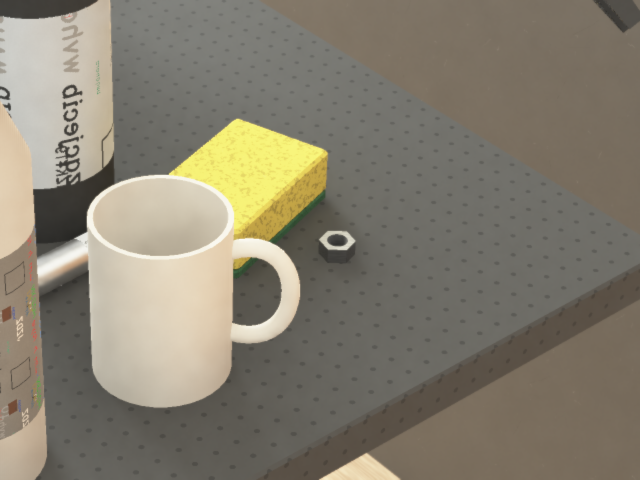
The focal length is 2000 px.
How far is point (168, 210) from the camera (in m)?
1.10
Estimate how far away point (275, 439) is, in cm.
107.1
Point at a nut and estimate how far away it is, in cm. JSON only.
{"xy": [337, 246], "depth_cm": 121.4}
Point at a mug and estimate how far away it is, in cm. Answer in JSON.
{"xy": [173, 299], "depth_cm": 104.6}
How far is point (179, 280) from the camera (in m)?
1.04
